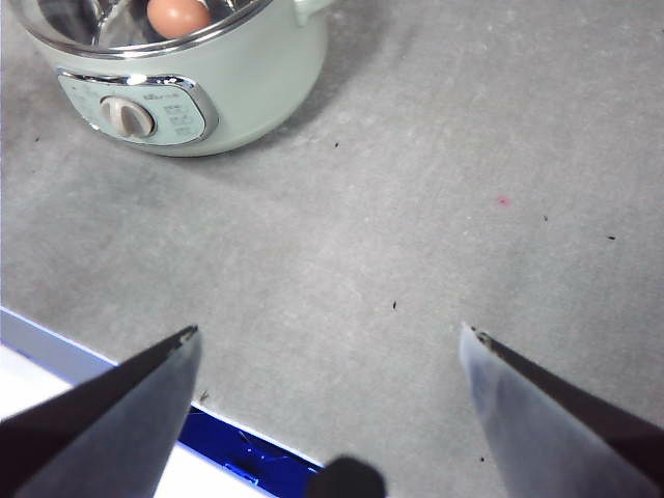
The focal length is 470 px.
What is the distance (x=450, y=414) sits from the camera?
0.34m

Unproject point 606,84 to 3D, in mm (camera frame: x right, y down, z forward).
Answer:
(251, -154, 443)

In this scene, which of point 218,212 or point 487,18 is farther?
point 487,18

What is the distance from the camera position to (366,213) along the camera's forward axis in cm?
40.8

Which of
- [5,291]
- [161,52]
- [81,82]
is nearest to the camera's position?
[161,52]

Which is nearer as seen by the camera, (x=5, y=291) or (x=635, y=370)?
(x=635, y=370)

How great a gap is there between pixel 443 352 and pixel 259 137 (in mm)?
245

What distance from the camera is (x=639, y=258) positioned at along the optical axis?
373mm

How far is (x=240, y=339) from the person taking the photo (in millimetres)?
371

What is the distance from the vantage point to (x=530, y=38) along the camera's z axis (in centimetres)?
47.3

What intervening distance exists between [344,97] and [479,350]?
0.39 metres

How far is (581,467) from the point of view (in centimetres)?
8.3

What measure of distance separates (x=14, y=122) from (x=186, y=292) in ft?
0.91

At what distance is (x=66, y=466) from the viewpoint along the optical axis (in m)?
0.07

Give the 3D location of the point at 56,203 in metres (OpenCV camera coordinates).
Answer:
(-0.262, -0.040, 0.434)

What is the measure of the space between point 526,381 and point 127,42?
471 mm

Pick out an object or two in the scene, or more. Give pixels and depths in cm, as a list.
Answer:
- pot (248,74): 36.0 cm
- egg (177,16): 41.6 cm

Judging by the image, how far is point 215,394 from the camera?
0.35m
